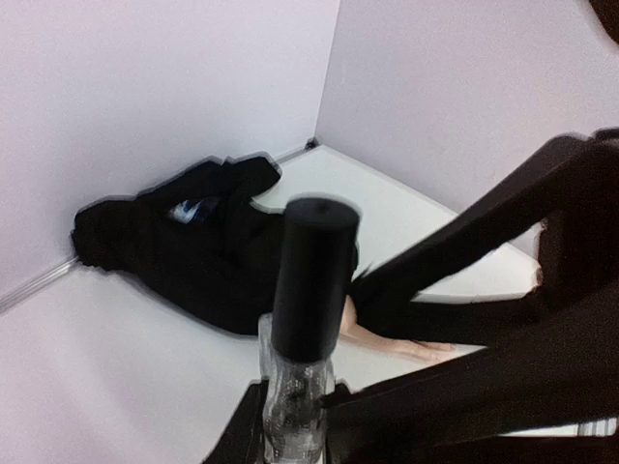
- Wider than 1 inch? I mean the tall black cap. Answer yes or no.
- no
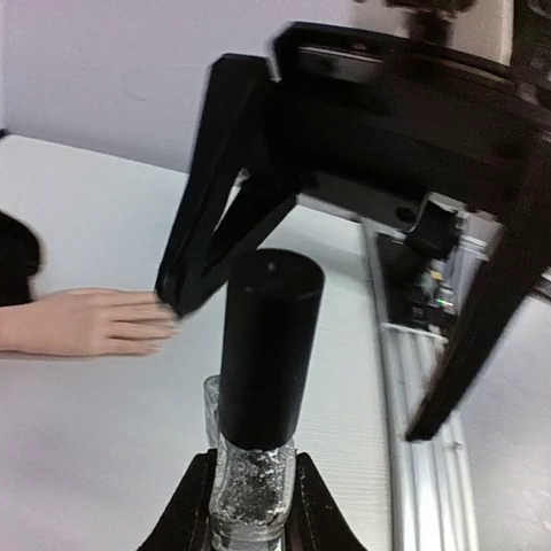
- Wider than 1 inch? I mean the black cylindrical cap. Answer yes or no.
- no
